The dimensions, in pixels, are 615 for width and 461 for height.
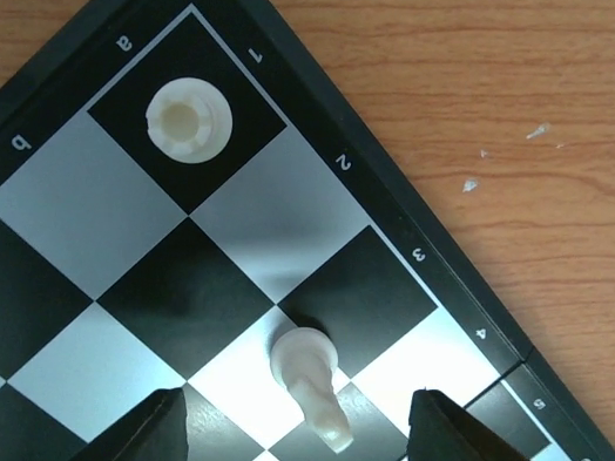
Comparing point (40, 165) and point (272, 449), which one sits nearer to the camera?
point (40, 165)

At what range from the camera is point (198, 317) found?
115 mm

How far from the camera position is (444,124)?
130 millimetres

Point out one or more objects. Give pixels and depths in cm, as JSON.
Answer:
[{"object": "rook", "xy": [191, 116], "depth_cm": 7.8}]

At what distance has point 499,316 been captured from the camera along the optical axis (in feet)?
0.424

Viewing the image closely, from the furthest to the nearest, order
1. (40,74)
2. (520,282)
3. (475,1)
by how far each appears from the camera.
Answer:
(520,282) > (475,1) > (40,74)

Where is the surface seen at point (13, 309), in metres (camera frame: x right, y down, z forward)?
(-0.071, 0.019, 0.107)

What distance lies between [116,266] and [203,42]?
5.5 centimetres

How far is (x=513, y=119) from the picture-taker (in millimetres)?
133

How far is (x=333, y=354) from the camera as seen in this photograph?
121mm

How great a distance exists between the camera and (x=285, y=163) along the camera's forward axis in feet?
0.360

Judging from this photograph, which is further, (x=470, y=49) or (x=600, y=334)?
(x=600, y=334)

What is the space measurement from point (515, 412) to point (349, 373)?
0.056m

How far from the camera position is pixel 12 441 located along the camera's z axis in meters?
0.115

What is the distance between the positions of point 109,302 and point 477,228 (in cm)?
10.5

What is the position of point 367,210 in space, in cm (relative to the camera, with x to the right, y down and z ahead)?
(1.5, -0.5, 11.6)

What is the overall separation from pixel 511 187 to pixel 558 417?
7.3cm

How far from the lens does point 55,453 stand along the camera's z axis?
11.8 cm
